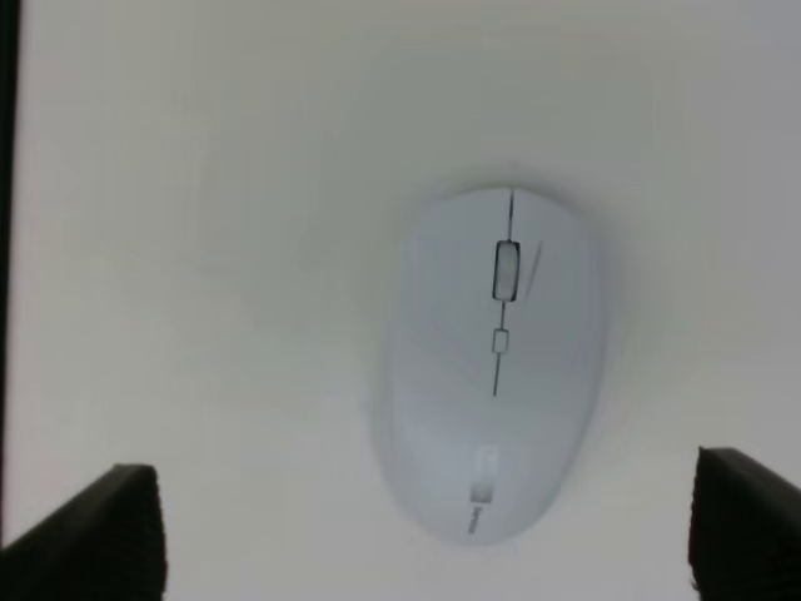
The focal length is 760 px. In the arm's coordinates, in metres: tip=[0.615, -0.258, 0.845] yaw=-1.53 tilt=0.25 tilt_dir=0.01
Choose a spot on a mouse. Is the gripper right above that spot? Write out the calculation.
Mouse: at (493, 361)
Where the gripper would land: (397, 351)
Offset right in the image ≈ 0.027 m
Offset up in the image ≈ -0.002 m
Image right, in the arm's axes = (cos(yaw), sin(yaw)) = (cos(-1.53), sin(-1.53)) = (0.041, -0.999)
Image up, in the arm's axes = (-sin(yaw), cos(yaw)) = (0.999, 0.041)
Move = offset right * image right + offset up * image up = 0.027 * (0.041, -0.999) + (-0.002) * (0.999, 0.041) = (-0.001, -0.027) m
Target = tip + move = (0.615, -0.258) + (-0.001, -0.027) = (0.614, -0.285) m
Length of the move = sqrt((-0.001)^2 + (-0.027)^2) = 0.027 m
Lined up (within 0.02 m)? 0.027 >= 0.02, so no
